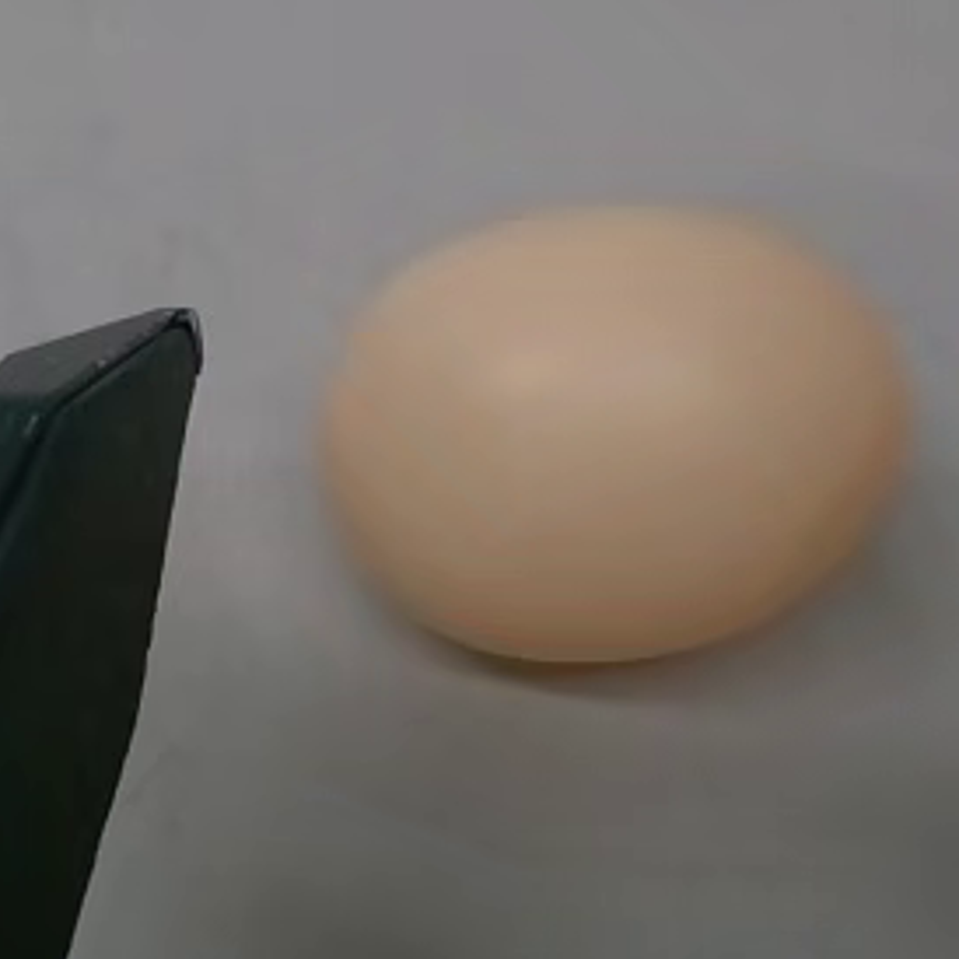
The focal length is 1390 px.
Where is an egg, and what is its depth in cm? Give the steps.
Location: (617, 425)
Opposite edges: (323, 434), (911, 434)
Span in pixels = 911 - 323 = 588 px
Real span: about 5.4 cm
Depth = focal length * real span / span in pixels = 1390 * 5.4 / 588 = 12.8 cm
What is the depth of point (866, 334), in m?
0.132
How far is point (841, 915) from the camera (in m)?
0.103
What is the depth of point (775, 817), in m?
0.109
